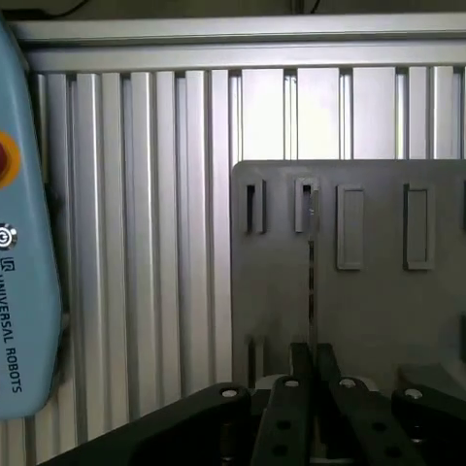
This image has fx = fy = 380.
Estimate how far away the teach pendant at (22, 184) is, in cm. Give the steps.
Real size ≈ 24.0 cm
Edge pixels: (22, 55), (22, 417)
Apparent size = 417 - 55 = 362 px
Depth = focal length · real size / apparent size = 380 · 24.0 / 362 = 25.2 cm
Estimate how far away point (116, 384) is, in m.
0.281
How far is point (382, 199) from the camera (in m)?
0.264
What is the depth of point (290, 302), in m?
0.268
